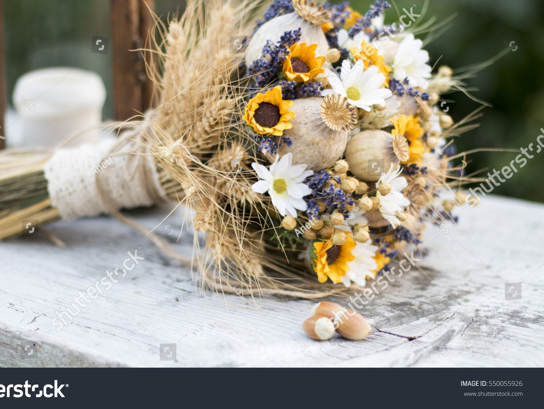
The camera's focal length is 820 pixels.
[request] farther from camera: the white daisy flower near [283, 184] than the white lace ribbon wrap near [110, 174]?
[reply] No.
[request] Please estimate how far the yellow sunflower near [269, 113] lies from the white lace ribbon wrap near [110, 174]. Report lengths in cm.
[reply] About 14.6 cm.
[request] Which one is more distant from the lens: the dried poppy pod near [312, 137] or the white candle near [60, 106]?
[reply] The white candle.
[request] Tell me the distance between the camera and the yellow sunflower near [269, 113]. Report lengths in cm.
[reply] About 45.1 cm.
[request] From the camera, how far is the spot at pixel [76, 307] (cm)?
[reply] About 47.1 cm.
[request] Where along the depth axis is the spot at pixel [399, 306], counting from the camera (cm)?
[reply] About 47.8 cm.
